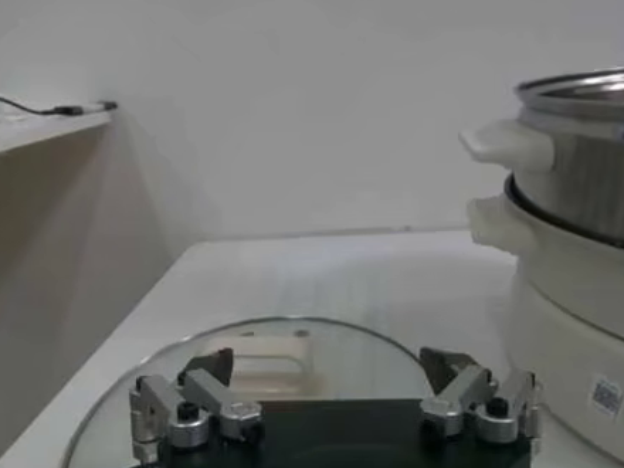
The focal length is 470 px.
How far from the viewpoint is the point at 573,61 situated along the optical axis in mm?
593

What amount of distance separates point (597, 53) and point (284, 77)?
0.397m

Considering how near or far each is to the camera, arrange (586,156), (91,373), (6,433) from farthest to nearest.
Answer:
(6,433), (91,373), (586,156)

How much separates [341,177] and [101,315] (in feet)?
1.544

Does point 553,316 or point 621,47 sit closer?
point 553,316

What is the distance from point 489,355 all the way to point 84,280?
25.45 inches

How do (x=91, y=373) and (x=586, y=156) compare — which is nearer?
(x=586, y=156)

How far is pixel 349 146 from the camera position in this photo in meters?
0.662

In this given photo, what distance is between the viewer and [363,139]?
657 mm

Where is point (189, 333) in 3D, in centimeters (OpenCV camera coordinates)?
(-12.7, 10.3, 47.7)

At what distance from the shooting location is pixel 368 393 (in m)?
0.367

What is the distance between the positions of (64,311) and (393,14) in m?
0.697

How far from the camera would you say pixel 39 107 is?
27.16 inches

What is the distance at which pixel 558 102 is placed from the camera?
10.40 inches

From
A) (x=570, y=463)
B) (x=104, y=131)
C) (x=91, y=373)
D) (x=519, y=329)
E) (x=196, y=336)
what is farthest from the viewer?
(x=104, y=131)

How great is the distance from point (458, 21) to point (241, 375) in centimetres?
50.4

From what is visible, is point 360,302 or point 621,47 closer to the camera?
point 360,302

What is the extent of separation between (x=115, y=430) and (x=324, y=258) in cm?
33.9

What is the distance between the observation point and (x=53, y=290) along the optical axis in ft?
2.548

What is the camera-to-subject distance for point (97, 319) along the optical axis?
2.585 ft

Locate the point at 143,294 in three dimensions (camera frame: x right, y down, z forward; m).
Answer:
(-0.279, 0.100, 0.764)

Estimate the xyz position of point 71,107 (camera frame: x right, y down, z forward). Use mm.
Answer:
(-327, -172, 628)

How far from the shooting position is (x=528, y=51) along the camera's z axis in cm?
59.6
